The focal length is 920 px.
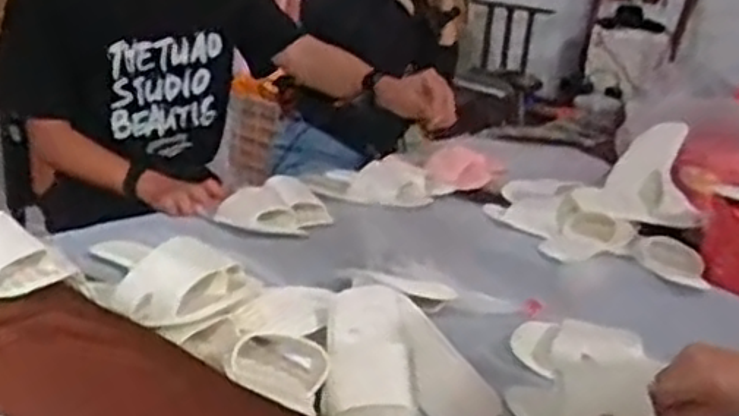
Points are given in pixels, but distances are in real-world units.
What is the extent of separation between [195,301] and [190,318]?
27mm

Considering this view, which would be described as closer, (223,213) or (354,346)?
(354,346)

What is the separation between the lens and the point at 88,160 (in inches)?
67.93

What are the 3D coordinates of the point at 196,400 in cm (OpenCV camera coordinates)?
(-14.6, 16.2, 75.9)

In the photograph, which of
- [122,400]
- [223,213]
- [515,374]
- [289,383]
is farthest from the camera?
[223,213]

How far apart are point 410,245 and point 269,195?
0.846 feet

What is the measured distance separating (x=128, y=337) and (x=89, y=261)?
0.487 metres

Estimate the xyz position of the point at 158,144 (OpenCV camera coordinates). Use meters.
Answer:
(-0.429, -0.129, 1.860)

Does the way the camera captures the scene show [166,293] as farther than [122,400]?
Yes

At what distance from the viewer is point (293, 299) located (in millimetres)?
1096

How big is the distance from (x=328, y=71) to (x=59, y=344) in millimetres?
979

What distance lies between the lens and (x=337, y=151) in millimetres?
2254

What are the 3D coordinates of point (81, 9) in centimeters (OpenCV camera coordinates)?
(-57.9, -39.6, 184.1)

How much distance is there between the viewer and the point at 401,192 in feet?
5.725

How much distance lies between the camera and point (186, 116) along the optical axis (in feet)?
6.151

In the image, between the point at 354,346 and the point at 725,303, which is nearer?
the point at 354,346

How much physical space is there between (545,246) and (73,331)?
0.923 meters

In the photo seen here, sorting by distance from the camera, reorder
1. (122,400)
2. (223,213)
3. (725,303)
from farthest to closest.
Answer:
(223,213) > (725,303) > (122,400)

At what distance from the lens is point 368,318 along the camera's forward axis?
1017 millimetres

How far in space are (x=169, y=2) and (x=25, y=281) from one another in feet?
3.292

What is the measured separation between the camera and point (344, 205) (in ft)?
5.462

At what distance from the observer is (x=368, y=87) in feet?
5.559

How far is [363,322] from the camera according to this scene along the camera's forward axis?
39.82 inches
